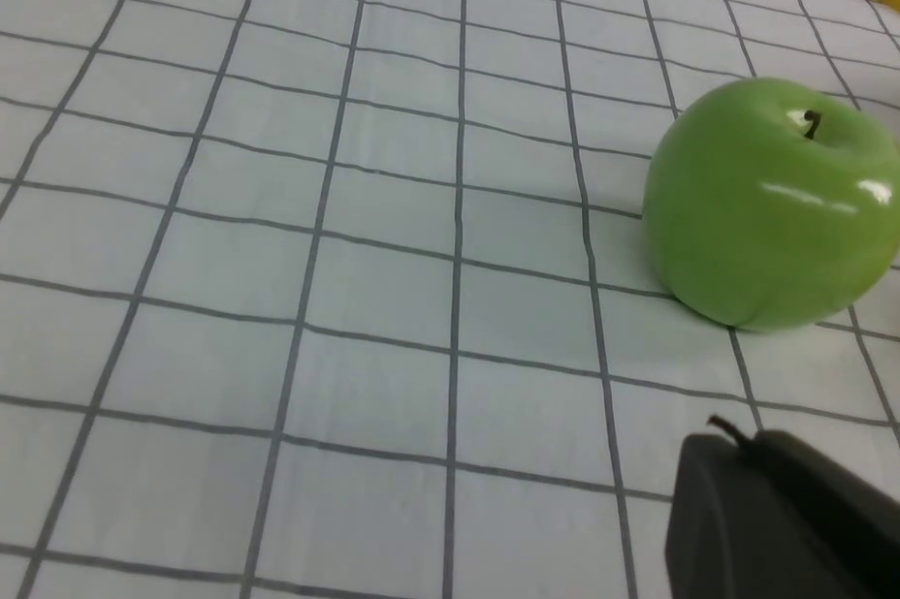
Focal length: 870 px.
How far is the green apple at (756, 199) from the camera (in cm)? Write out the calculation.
True size ≈ 7.9 cm
Edge pixels: (656, 150), (889, 266)
Size in pixels = √((889 − 656)² + (266 − 150)²) = 260 px
Depth = focal length × true size ÷ size in pixels = 870 × 7.9 ÷ 260 = 26.4 cm
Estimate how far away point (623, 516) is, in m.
0.241
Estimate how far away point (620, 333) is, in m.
0.288
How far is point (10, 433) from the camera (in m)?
0.224
